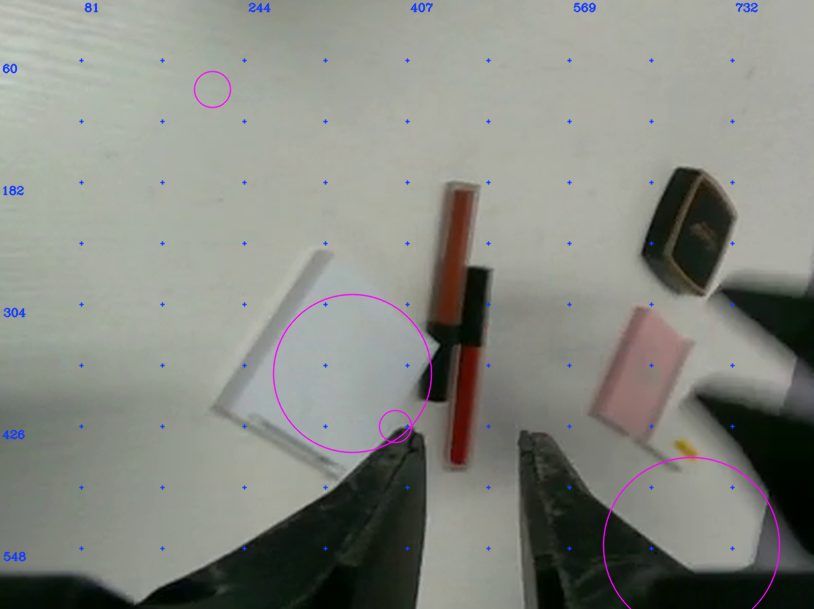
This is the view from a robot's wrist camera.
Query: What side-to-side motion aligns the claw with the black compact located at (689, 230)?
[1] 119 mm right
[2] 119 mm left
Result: [1] 119 mm right
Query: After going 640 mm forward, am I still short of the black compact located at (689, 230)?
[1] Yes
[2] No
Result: [2] No
